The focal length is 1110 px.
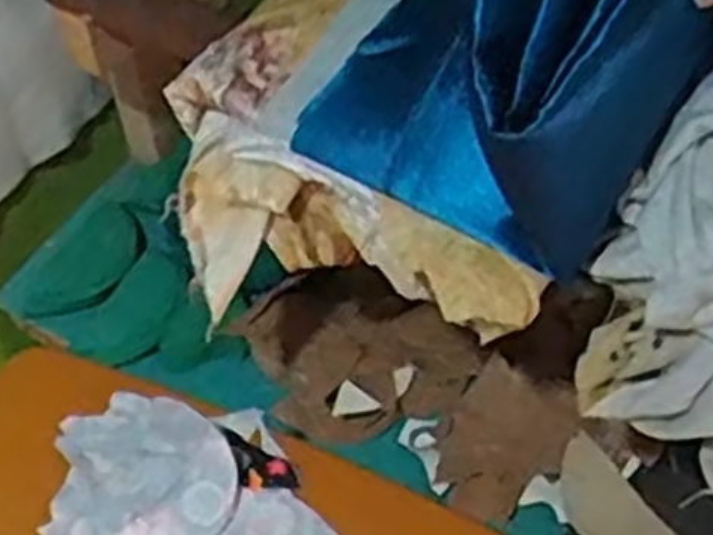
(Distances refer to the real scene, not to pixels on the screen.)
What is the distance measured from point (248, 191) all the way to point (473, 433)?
11.64 inches

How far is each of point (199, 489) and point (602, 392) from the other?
0.254 meters

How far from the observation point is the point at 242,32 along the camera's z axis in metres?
0.667

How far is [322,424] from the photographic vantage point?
2.825 feet

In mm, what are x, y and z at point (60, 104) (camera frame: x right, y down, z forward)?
(-265, -145, 1018)

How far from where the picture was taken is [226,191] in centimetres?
67.1

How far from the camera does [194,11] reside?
31.72 inches

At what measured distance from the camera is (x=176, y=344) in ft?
2.897

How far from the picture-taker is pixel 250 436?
73.4 cm

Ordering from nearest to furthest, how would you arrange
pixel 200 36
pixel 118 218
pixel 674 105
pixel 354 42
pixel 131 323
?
pixel 674 105 < pixel 354 42 < pixel 200 36 < pixel 131 323 < pixel 118 218

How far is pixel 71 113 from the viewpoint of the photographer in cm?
103.9

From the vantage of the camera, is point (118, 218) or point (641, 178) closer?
point (641, 178)

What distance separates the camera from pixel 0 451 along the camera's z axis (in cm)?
73.4

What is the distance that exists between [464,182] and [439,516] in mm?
233

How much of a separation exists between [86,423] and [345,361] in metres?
0.212

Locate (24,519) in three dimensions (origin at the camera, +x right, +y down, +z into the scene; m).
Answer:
(-0.209, 0.159, 0.696)

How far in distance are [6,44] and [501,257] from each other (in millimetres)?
524

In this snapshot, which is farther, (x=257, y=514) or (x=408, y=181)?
(x=257, y=514)

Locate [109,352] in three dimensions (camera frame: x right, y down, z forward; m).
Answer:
(-0.197, 0.068, 0.887)

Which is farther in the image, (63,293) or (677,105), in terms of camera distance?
(63,293)

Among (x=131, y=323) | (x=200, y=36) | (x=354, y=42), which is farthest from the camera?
(x=131, y=323)

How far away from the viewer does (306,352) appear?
2.851 feet

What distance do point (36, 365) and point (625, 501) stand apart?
16.98 inches
